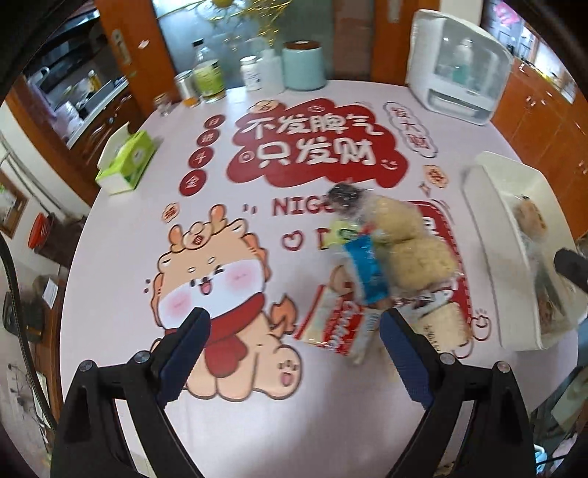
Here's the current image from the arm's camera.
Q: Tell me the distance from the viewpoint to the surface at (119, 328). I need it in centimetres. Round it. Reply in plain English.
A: About 25 cm from the camera.
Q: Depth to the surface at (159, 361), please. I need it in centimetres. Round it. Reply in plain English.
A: The camera is 7 cm from the surface at (159, 361).
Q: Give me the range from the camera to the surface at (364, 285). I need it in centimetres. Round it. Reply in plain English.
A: Estimated at 24 cm.
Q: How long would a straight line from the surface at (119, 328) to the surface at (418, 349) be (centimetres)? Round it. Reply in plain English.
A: It comes to 37 cm.
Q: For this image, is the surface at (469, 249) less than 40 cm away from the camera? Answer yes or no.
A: yes
